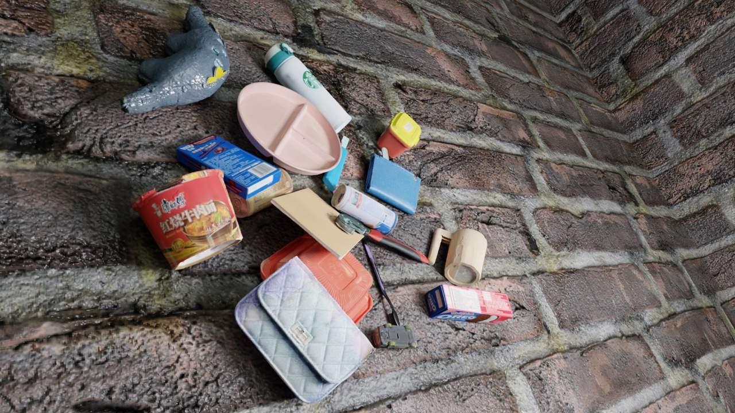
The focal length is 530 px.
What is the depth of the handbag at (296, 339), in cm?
78.8
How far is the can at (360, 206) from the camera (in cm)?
106.3
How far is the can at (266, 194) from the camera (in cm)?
92.1
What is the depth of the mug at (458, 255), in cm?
116.9
